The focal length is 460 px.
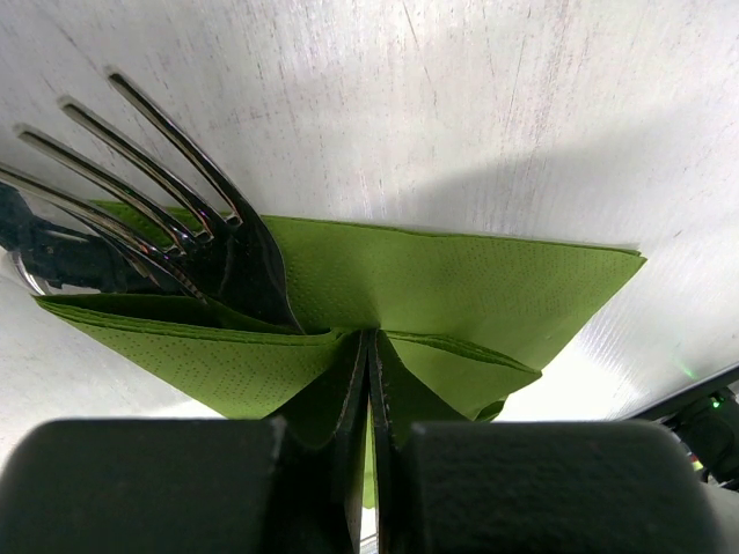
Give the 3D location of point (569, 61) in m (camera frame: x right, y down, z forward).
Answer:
(0.045, -0.049, 0.105)

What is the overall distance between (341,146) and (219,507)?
3.22 inches

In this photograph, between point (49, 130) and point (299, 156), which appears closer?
point (49, 130)

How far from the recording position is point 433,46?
0.090 m

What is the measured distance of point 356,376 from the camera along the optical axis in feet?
0.326

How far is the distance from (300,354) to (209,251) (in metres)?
0.041

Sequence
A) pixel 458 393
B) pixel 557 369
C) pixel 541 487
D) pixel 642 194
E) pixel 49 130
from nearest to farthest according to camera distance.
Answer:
pixel 541 487, pixel 49 130, pixel 642 194, pixel 458 393, pixel 557 369

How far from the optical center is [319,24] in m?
0.080

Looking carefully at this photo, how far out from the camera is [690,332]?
289mm

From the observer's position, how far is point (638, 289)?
210mm

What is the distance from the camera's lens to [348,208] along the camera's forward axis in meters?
0.112

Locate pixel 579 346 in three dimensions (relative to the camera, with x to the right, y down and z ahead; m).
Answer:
(0.105, 0.035, 0.229)

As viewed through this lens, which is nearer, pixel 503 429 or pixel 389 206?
pixel 503 429

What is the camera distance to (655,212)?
0.167 m

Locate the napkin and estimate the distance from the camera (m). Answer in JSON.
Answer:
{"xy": [462, 283], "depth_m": 0.138}

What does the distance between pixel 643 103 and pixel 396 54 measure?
78 millimetres

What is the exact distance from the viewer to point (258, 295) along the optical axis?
0.110 meters

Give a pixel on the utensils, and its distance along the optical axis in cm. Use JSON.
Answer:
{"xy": [253, 264], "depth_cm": 10.3}
